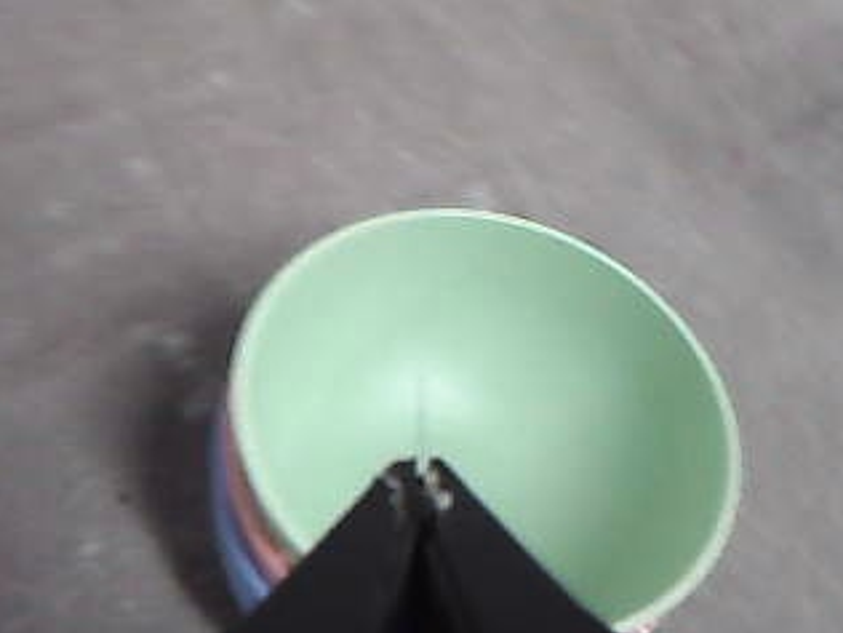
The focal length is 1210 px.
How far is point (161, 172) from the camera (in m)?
0.530
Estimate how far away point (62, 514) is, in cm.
41.6
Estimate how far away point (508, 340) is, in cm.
43.0
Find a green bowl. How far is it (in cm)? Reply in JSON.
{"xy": [478, 340], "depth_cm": 43.1}
